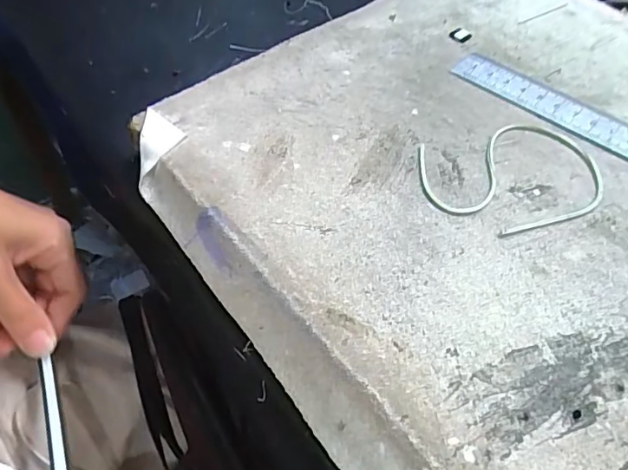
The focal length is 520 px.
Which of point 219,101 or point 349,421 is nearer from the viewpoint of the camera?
point 349,421

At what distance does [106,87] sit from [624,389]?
1.001ft

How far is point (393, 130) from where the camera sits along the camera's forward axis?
25.9cm

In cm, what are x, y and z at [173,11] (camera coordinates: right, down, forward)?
(-9.7, -15.4, 36.2)

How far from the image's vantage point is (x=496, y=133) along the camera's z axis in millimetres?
260

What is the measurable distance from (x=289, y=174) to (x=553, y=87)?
0.158 meters

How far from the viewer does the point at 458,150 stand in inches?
9.95

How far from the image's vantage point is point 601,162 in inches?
9.92

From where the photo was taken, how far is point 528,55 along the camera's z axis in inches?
11.85

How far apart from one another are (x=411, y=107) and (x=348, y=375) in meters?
0.148

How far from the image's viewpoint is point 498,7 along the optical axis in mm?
327

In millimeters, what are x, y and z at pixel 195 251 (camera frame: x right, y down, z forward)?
(-51, 7, 223)

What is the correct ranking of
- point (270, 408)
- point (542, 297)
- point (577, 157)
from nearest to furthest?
point (542, 297) < point (270, 408) < point (577, 157)

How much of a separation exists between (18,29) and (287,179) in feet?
0.864

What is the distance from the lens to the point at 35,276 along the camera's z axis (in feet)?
1.019

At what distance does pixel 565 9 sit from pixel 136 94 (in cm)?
27.1

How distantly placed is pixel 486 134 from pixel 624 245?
0.080 meters

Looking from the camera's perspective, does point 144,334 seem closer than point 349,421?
No

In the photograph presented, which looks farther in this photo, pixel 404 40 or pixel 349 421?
pixel 404 40

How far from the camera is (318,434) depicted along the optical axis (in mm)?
186

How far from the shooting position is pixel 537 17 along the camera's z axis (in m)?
0.324

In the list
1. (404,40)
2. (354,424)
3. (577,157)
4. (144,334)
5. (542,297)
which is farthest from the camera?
(144,334)

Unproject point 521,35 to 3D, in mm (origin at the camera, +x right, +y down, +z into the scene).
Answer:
(124, -120, 313)
